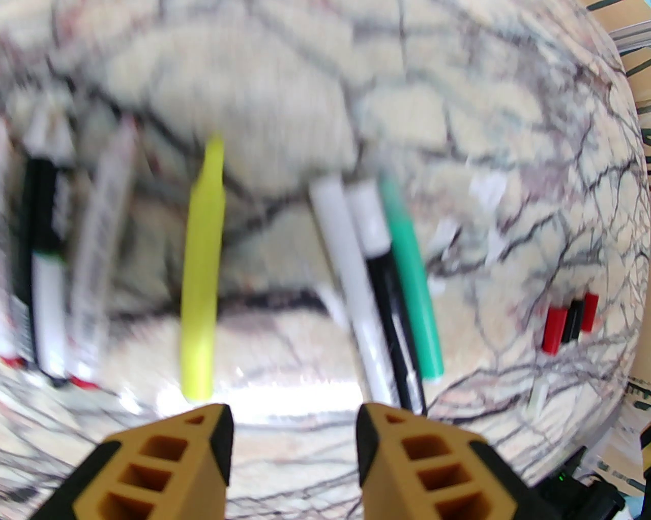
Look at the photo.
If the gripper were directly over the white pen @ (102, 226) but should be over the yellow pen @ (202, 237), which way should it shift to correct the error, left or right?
Right
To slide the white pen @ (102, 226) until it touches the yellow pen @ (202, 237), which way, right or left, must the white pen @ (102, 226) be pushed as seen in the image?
Right
